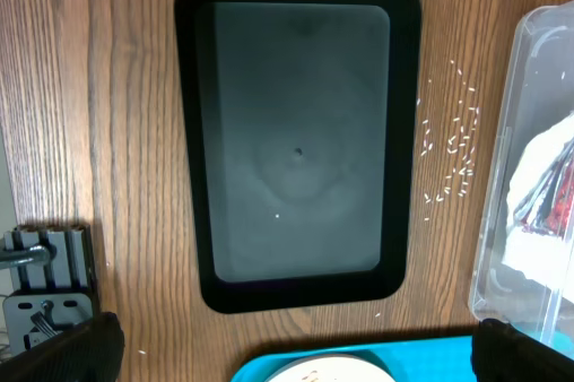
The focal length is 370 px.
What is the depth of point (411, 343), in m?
0.41
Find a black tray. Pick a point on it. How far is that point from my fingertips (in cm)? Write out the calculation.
Where the fingertips would meet: at (296, 333), depth: about 9.5 cm
Black tray: at (299, 67), depth: about 31.6 cm
Ahead = object depth - fingertip depth = 31.6 - 9.5 = 22.1 cm
Right of the fingertips: about 0.1 cm
Down from the fingertips: about -15.1 cm
Total distance = sqrt(ahead^2 + right^2 + down^2) = sqrt(22.1^2 + 0.1^2 + (-15.1)^2) = 26.8 cm
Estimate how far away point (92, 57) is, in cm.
29.0
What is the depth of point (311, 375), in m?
0.39
